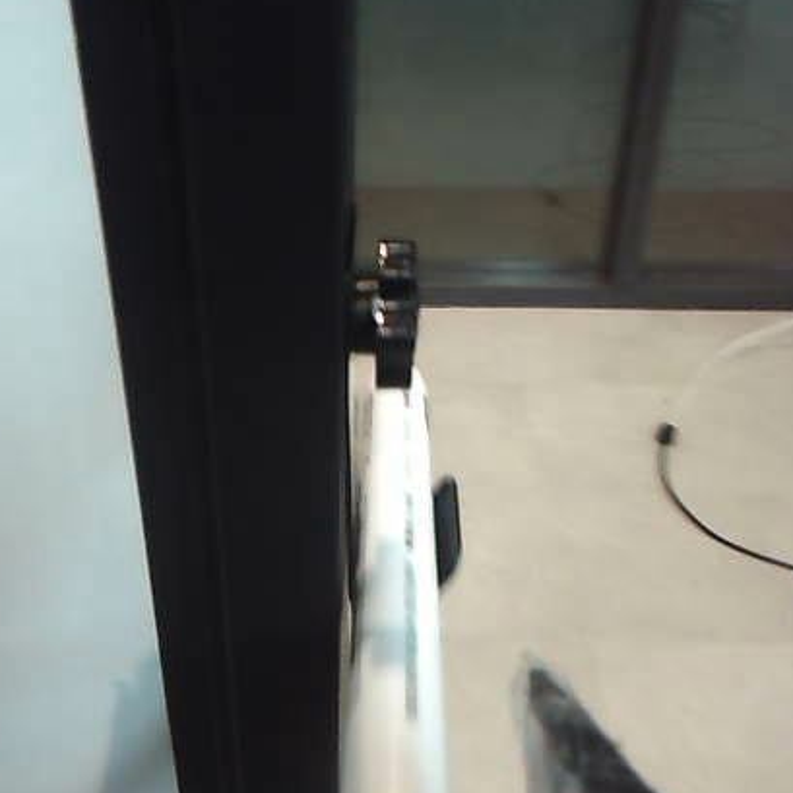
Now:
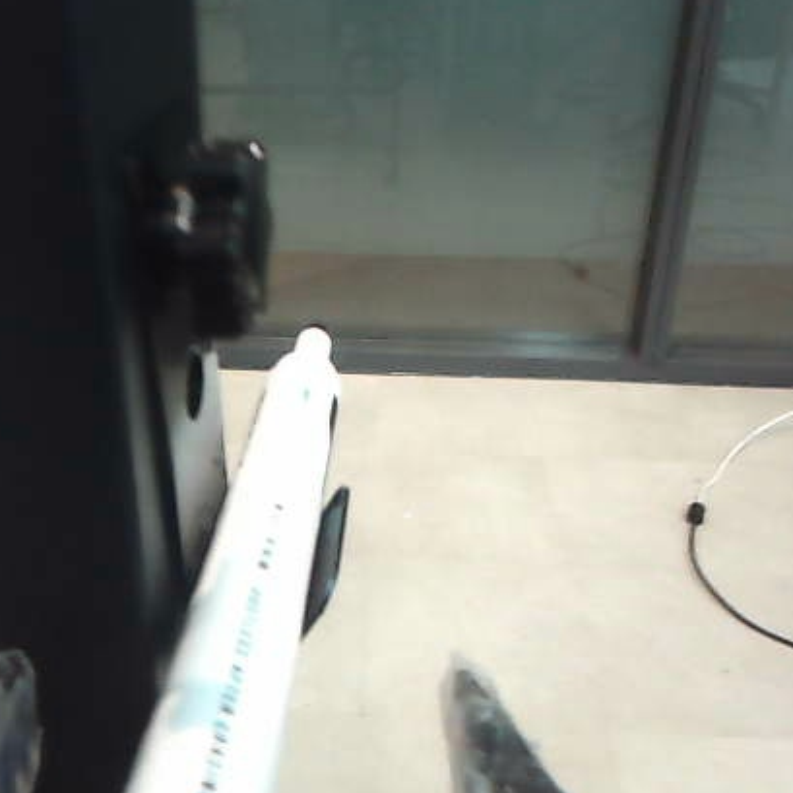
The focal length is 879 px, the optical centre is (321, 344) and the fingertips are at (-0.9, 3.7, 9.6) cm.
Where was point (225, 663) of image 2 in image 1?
[402, 618]
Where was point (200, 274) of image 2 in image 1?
[386, 348]
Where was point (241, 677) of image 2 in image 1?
[412, 627]
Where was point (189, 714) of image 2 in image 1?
[387, 655]
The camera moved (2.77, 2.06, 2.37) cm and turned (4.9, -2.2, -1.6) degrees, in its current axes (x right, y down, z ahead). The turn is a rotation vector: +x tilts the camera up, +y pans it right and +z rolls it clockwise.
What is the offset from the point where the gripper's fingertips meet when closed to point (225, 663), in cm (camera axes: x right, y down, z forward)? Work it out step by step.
Match in image 1: (402, 618)
Lens distortion: small
With the camera's turn undone = (402, 618) rotated by (-4.9, 2.2, 1.6) degrees = (430, 707)
Shift in x = 430 − 225 = 205 px
Pixels from centre = 430 − 321 = 109 px
Depth = (focal length × move right − pixels from centre × move ahead) / shift = (879 × 2.77 − 109 × 2.37) / 205 = (2434.83 − 258.33) / 205 = 2176.5 / 205 = 10.6 cm
Right of the camera = (x − centre x) × depth / focal length = (225 − 321) × 10.6 / 879 = -1.2 cm
Down from the camera = (y − centre y) × depth / focal length = (663 − 344) × 10.6 / 879 = 3.8 cm
Offset = (right, down, depth) − fingertips = (-1.2, 3.8, 10.6) − (-0.9, 3.7, 9.6) = (-0.3, 0.1, 1.0) cm
Between the fingers? maybe
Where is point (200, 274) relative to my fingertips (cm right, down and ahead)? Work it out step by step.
Match in image 1: (386, 348)
Lens distortion: small
With the camera's turn undone = (386, 348) rotated by (-4.9, 2.2, 1.6) degrees = (419, 426)
Shift in x = 419 − 200 = 219 px
Pixels from centre = 419 − 321 = 98 px
Depth = (focal length × move right − pixels from centre × move ahead) / shift = (879 × 2.77 − 98 × 2.37) / 219 = (2434.83 − 232.26) / 219 = 2202.57 / 219 = 10.1 cm
Right of the camera = (x − centre x) × depth / focal length = (200 − 321) × 10.1 / 879 = -1.4 cm
Down from the camera = (y − centre y) × depth / focal length = (274 − 344) × 10.1 / 879 = -0.8 cm
Offset = (right, down, depth) − fingertips = (-1.4, -0.8, 10.1) − (-0.9, 3.7, 9.6) = (-0.5, -4.5, 0.5) cm
Between the fingers? no
